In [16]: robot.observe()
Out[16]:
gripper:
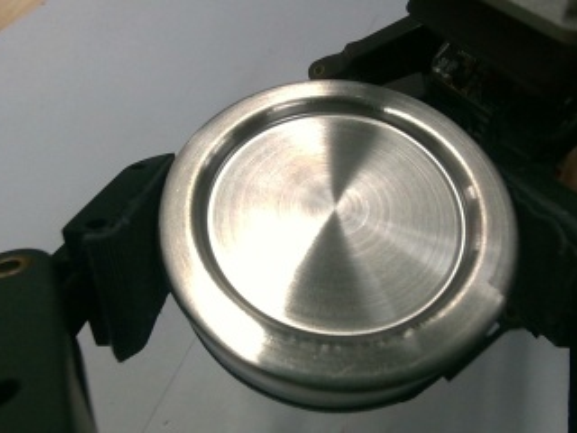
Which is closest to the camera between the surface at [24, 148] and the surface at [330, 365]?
The surface at [330, 365]
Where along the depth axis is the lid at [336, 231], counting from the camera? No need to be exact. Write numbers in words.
Eight centimetres
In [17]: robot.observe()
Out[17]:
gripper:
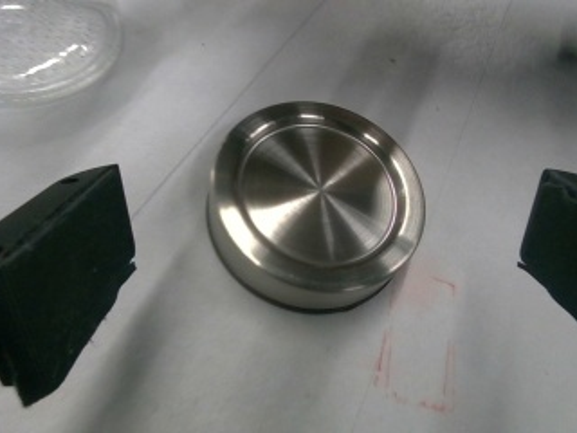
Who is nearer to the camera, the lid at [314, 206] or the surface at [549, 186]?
The surface at [549, 186]
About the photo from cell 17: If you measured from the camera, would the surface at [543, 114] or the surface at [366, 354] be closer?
The surface at [366, 354]
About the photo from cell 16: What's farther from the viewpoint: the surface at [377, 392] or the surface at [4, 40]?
The surface at [4, 40]
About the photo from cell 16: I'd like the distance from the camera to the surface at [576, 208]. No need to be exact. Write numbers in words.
Seven centimetres
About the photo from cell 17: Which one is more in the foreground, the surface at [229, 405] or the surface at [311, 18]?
The surface at [229, 405]
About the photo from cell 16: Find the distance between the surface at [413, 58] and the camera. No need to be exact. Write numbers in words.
Fifteen centimetres
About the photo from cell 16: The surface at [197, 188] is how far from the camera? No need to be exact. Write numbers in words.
Eight centimetres
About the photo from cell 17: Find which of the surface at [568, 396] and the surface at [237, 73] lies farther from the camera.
The surface at [237, 73]
